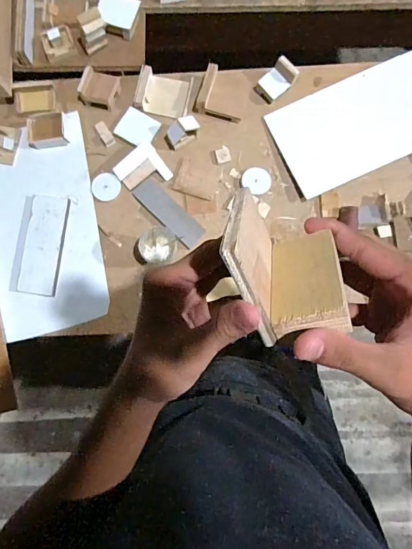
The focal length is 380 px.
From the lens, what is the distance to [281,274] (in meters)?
0.260

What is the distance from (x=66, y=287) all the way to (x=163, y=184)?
0.890 ft

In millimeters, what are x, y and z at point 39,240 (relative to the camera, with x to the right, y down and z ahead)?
(-314, -64, 683)

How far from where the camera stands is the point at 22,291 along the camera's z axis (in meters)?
0.679

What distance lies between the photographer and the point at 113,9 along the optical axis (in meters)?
0.698

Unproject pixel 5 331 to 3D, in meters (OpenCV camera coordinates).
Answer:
(-0.370, 0.105, 0.671)

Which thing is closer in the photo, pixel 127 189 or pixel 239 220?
pixel 239 220

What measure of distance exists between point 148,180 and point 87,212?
0.133 metres

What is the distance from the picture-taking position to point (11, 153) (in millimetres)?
703

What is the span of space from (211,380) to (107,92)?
22.88 inches

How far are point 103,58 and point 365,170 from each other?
0.547 metres

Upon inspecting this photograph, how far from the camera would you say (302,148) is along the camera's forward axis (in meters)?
0.749

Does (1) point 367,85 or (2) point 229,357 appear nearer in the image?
(2) point 229,357

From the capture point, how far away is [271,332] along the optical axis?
23.7 cm

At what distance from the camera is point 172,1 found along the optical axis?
2.401 feet

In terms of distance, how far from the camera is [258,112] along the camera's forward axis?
0.748 meters

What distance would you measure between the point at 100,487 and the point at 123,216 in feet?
1.655

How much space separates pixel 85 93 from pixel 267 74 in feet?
1.157

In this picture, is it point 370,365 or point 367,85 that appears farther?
point 367,85

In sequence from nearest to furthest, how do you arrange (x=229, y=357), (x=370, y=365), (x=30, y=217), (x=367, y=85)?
(x=370, y=365) < (x=229, y=357) < (x=30, y=217) < (x=367, y=85)

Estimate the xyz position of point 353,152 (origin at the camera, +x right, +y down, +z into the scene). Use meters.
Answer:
(0.285, -0.239, 0.755)

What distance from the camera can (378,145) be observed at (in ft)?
2.495

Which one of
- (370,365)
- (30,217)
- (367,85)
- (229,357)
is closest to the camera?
(370,365)
